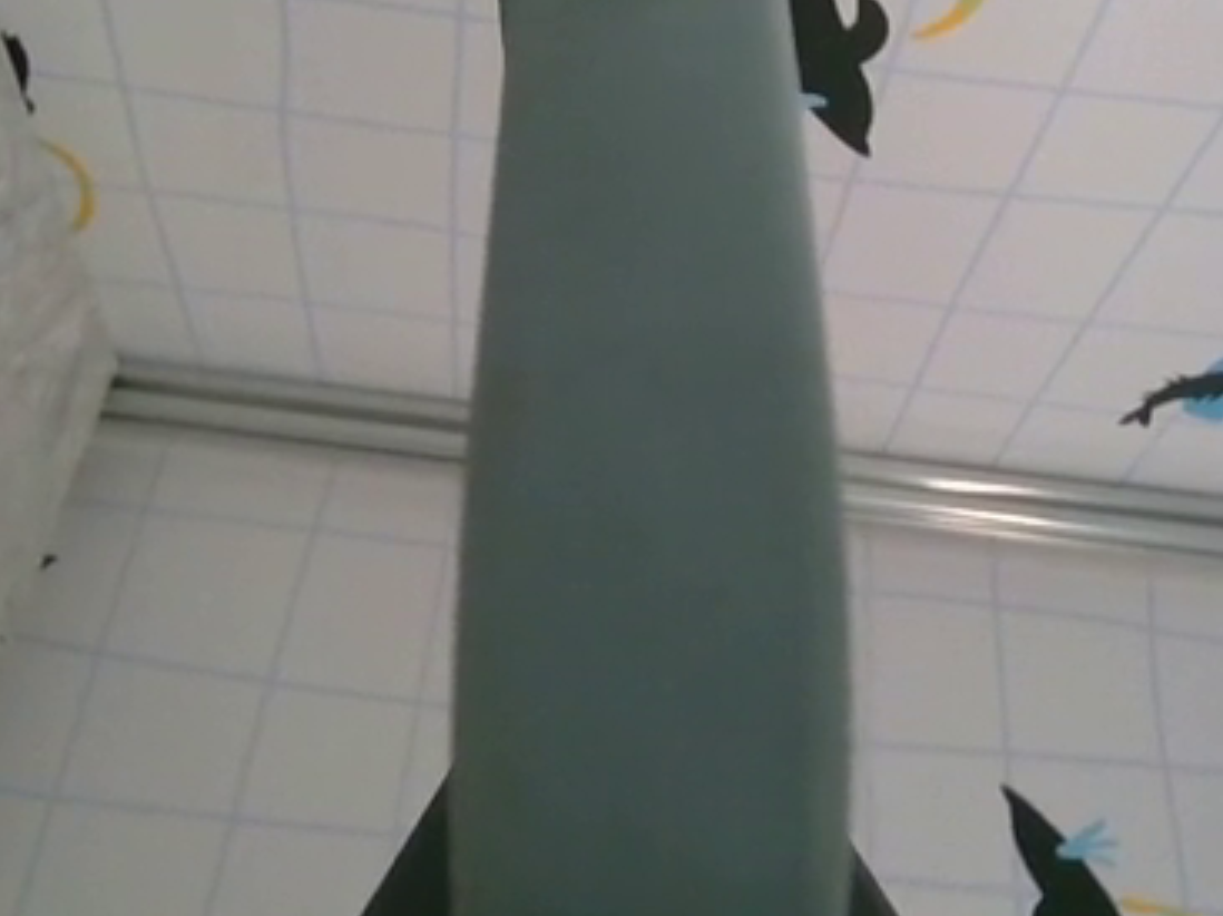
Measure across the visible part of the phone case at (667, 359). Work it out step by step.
Real size ≈ 1.4 cm
Opposite edges: (479, 359), (827, 359)
Size in the image = 827 - 479 = 348 px
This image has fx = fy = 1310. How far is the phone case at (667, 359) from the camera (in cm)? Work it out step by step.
Depth = focal length · real size / size in the image = 1310 · 1.4 / 348 = 5.3 cm
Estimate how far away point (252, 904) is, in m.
0.636
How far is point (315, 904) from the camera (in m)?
0.639
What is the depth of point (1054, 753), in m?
0.716
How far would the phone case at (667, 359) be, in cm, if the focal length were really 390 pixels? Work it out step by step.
Depth = focal length · real size / size in the image = 390 · 1.4 / 348 = 1.6 cm
